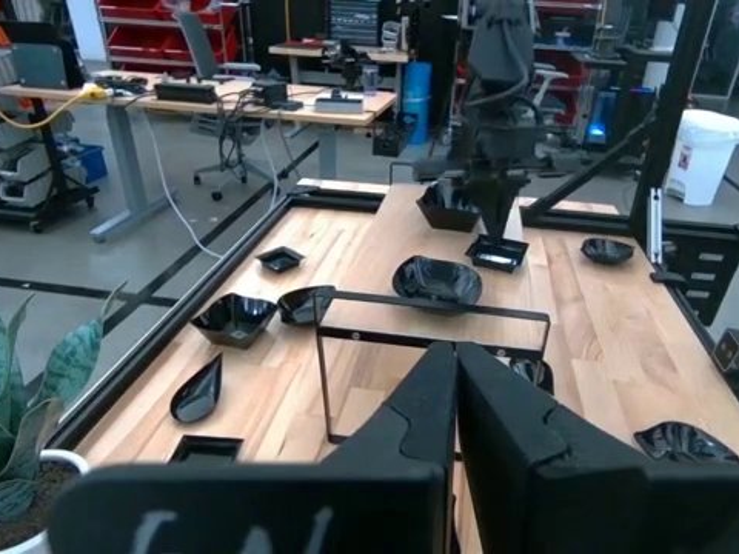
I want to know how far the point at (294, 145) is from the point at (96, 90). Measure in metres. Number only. 1.57
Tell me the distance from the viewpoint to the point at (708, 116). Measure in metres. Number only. 3.35
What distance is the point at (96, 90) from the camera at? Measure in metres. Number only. 2.42
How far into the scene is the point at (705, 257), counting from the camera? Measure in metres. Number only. 0.96
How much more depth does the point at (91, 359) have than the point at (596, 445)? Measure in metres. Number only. 0.31
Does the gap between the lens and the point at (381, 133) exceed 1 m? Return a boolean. true
